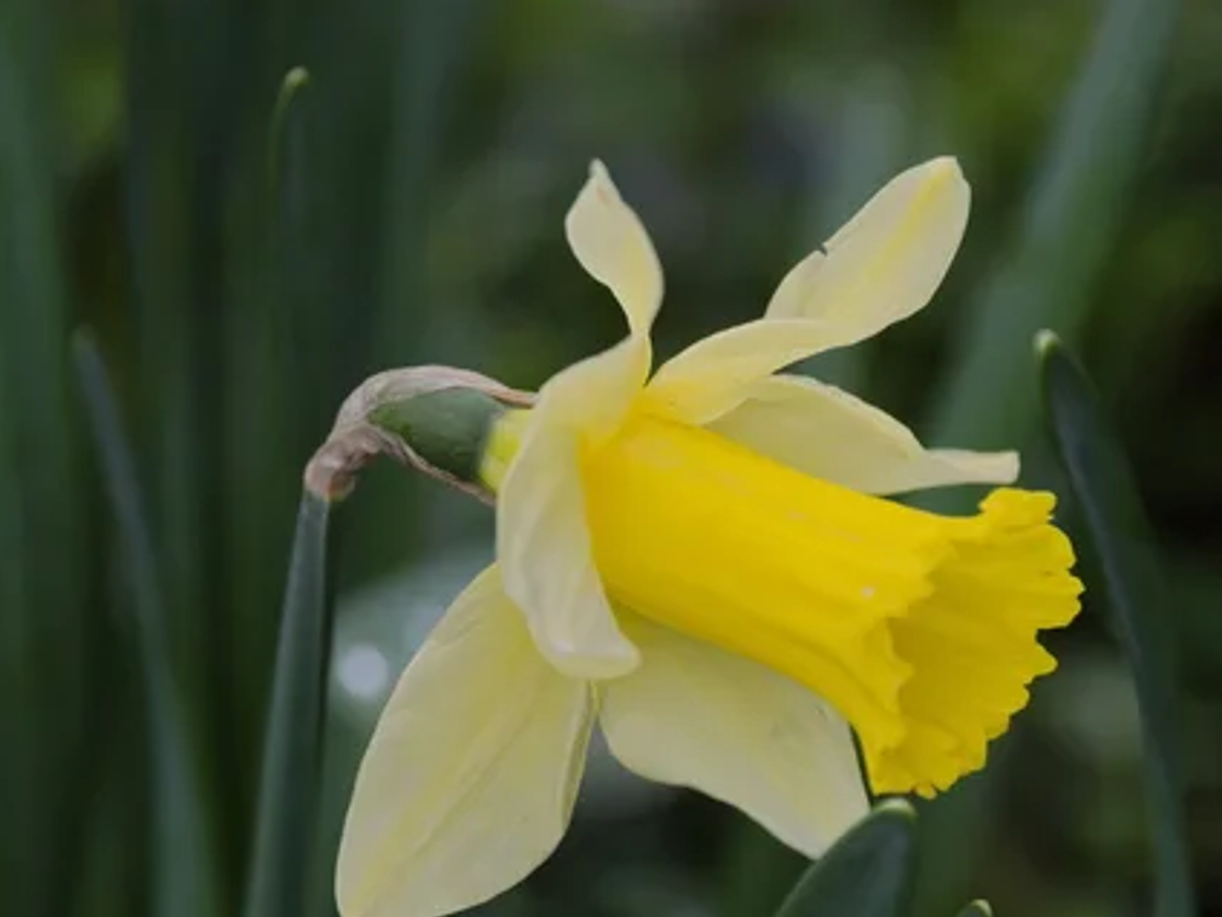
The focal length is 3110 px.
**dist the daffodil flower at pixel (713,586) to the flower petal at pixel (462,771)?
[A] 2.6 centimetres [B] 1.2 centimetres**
[A]

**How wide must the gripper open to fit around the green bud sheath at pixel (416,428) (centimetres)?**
0.9 centimetres

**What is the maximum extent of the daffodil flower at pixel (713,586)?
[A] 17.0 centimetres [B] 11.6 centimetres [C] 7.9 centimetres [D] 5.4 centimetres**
[C]

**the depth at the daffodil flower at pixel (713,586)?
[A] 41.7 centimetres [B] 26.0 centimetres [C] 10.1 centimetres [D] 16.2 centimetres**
[B]

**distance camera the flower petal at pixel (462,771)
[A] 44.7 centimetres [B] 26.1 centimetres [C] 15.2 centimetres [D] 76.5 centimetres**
[B]

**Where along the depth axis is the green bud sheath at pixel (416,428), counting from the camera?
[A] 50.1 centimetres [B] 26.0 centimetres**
[B]

